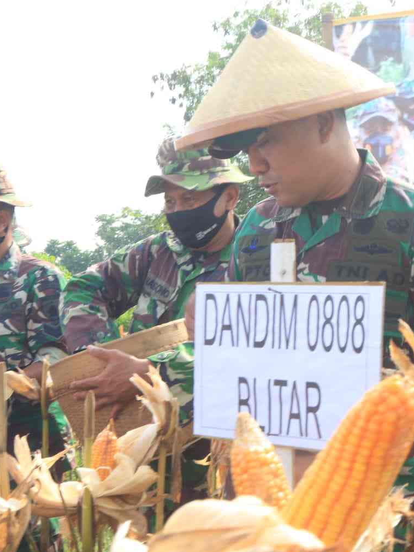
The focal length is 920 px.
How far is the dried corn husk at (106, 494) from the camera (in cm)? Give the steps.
Edges: (6, 460), (154, 482)
Actual size ≈ 29.5 cm
Apparent size = √((154 − 6)² + (482 − 460)²) = 150 px
Depth = focal length × actual size / apparent size = 920 × 29.5 / 150 = 180.9 cm
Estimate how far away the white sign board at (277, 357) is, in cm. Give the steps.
Edges: (193, 364), (381, 364)
Actual size ≈ 33.3 cm
Apparent size = 381 − 193 = 188 px
Depth = focal length × actual size / apparent size = 920 × 33.3 / 188 = 163.0 cm
